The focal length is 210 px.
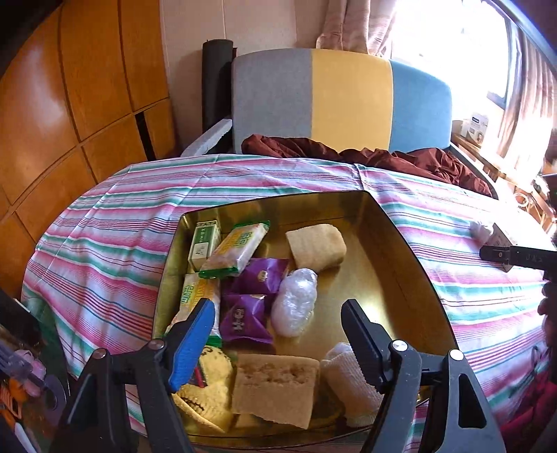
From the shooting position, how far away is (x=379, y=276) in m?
0.246

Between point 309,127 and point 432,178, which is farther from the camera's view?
point 309,127

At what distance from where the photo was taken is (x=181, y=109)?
1.064 metres

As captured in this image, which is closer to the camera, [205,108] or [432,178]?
[432,178]

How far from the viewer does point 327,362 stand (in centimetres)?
14.6

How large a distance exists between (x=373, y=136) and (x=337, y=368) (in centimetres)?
98.1

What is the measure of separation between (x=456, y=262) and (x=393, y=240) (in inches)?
5.70

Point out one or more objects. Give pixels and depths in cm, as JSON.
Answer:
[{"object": "gold tin", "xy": [393, 251], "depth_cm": 24.0}, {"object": "crumbly bar", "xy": [275, 390], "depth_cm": 13.6}, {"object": "yellow cake", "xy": [317, 246], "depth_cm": 24.2}, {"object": "white roll", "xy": [348, 376], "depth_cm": 12.7}]

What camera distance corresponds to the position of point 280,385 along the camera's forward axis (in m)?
0.138

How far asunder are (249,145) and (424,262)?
48.7 cm

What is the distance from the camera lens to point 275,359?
0.158 metres

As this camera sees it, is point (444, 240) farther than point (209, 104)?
No

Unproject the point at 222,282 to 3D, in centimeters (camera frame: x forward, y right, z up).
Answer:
(23.3, -6.1, -4.4)

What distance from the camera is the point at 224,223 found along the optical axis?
0.981 ft

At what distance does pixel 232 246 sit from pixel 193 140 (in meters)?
1.277

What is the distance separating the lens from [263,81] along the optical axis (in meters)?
0.759

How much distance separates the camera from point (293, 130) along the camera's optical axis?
870 mm

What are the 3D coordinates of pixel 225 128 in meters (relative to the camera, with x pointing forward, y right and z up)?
(0.827, -0.224, 0.506)
